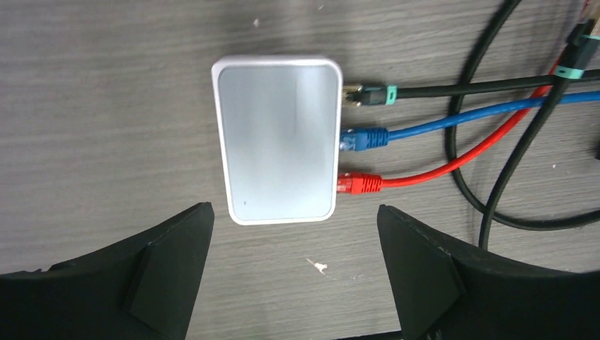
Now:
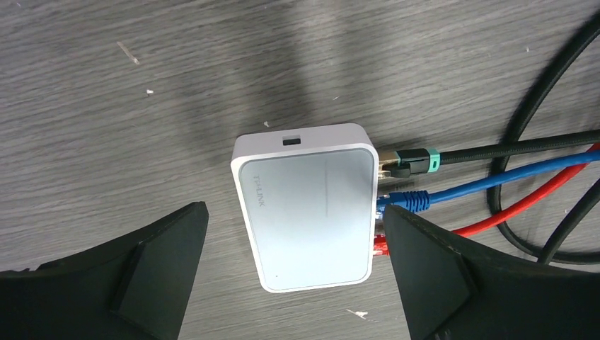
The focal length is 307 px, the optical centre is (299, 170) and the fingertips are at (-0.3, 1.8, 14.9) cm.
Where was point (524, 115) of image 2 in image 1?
[477, 56]
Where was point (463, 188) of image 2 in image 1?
[419, 127]
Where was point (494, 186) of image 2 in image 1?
[450, 127]
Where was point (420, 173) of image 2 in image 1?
[379, 104]
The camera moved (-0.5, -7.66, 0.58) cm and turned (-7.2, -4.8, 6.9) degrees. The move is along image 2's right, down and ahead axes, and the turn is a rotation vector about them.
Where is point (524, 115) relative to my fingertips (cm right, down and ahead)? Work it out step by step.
Same point in image 1: (477, 56)
Lens distortion: small
With the camera's turn undone = (477, 56) rotated by (7.2, 4.8, -6.9) degrees = (507, -24)
Disparity in y = -24 - 115 = -139 px
Pixels from centre = -24 - 170 = -194 px
Depth = (focal length × move down - pixels from centre × move ahead) / disparity = (307 × (-7.66) - (-194) × 0.58) / (-139) = (-2351.62 - (-112.52)) / (-139) = -2239.1 / (-139) = 16.1 cm
Right of the camera ≈ 12.0 cm
Down from the camera ≈ -2.9 cm
From the fingertips = (right, down, depth) - fingertips = (12.0, -2.9, 16.1) - (-0.3, 1.8, 14.9) = (12.3, -4.7, 1.2) cm
If I closed now, would that point be between the fingertips? no
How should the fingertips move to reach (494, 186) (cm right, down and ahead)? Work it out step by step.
Same point in image 1: (450, 127)
Lens distortion: small
With the camera's turn undone = (450, 127) rotated by (7.2, 4.8, -6.9) degrees = (479, 63)
Disparity in y = 63 - 186 = -123 px
Pixels from centre = 63 - 170 = -107 px
Depth = (focal length × move down - pixels from centre × move ahead) / disparity = (307 × (-7.66) - (-107) × 0.58) / (-123) = (-2351.62 - (-62.06)) / (-123) = -2289.56 / (-123) = 18.6 cm
Right of the camera ≈ 12.0 cm
Down from the camera ≈ 1.0 cm
From the fingertips = (right, down, depth) - fingertips = (12.0, 1.0, 18.6) - (-0.3, 1.8, 14.9) = (12.3, -0.8, 3.7) cm
If I closed now, would that point be between the fingertips? no
